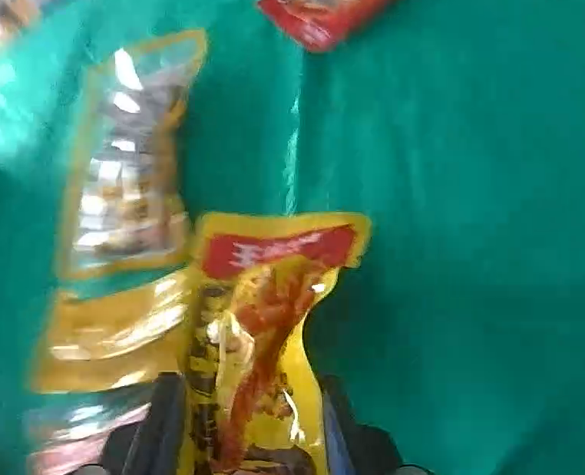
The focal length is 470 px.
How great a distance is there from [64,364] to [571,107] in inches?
11.14

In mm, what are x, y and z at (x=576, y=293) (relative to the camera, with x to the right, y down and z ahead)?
(101, 18, 145)

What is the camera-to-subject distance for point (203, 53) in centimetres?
28.6

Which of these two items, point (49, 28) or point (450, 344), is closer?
point (450, 344)

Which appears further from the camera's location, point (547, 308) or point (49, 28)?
point (49, 28)

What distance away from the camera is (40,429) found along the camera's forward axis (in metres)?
0.254

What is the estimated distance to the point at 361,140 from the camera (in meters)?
0.209

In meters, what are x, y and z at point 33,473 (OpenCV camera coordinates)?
(-0.166, 0.152, 0.246)

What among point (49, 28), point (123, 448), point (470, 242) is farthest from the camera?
point (49, 28)

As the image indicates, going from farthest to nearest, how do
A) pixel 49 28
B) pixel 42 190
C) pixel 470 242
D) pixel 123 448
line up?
pixel 49 28
pixel 42 190
pixel 470 242
pixel 123 448

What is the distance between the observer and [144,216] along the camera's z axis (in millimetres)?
235

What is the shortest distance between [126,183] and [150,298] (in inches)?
2.74

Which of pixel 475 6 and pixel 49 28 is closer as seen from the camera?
pixel 475 6

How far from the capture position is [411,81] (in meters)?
0.206

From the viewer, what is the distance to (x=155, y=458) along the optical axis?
80 mm

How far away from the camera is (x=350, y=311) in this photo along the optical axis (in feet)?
0.607

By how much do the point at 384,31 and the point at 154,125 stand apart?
0.437 ft

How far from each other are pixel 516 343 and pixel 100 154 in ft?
0.765

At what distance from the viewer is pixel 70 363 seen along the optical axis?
9.23 inches

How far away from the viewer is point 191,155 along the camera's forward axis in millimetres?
261

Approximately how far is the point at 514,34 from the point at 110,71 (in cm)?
24.3

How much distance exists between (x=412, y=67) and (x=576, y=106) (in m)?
0.078

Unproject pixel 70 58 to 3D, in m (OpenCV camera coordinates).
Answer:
(-0.209, -0.177, 0.398)
